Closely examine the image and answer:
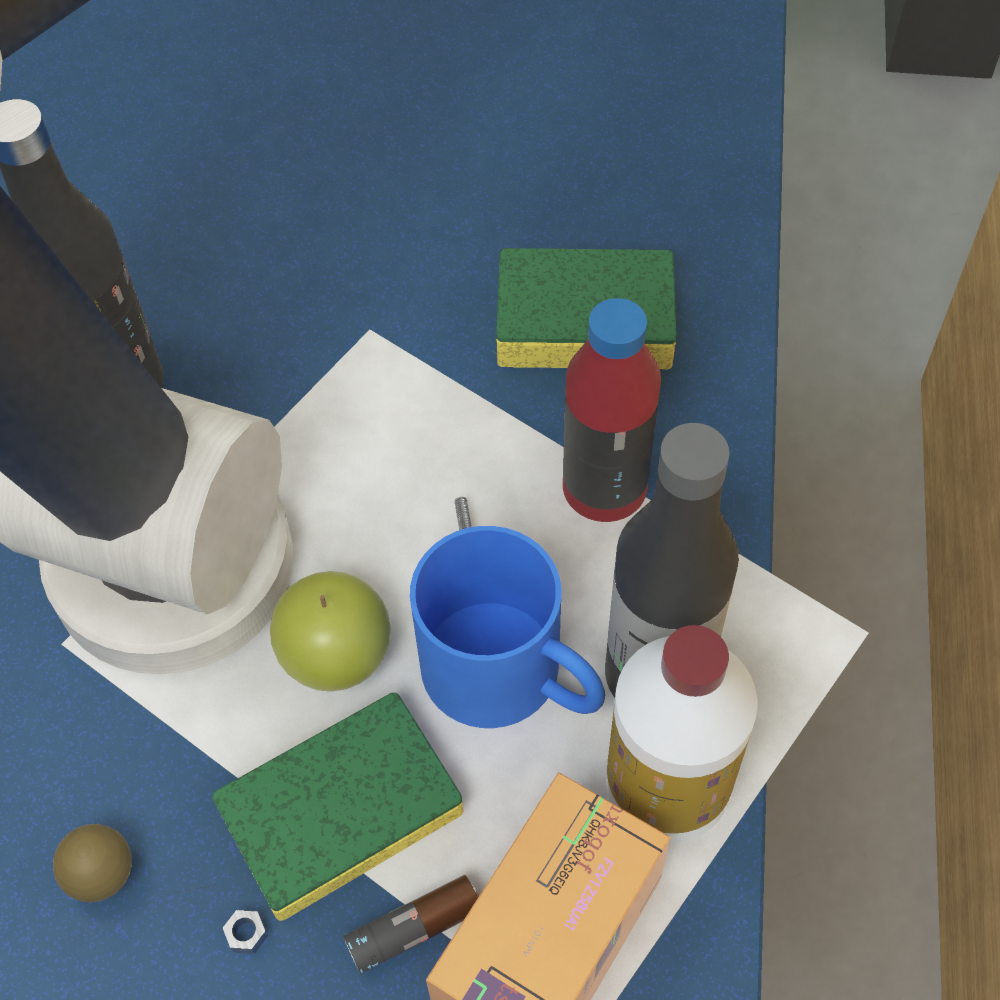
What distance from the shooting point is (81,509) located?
730 mm

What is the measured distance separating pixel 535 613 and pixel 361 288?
274 millimetres

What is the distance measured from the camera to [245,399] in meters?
0.967

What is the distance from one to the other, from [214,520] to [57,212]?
0.193m

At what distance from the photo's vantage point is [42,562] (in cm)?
87.0

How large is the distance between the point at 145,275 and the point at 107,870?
1.380 ft

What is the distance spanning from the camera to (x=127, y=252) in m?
1.031

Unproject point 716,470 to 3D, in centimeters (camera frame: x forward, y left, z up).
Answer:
(66.1, -9.4, 1.3)

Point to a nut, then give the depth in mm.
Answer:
(237,922), 788 mm

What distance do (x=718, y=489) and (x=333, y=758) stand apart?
27.4 centimetres

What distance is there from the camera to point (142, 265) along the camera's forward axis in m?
1.025

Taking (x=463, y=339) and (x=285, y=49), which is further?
(x=285, y=49)

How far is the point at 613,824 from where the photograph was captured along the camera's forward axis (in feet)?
2.438

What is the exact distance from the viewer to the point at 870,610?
1.799 metres

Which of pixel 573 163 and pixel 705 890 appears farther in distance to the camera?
pixel 573 163

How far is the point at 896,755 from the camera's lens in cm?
170.6

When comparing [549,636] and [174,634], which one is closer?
[549,636]

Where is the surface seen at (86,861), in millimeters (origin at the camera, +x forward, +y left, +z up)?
(773, 211, -184)
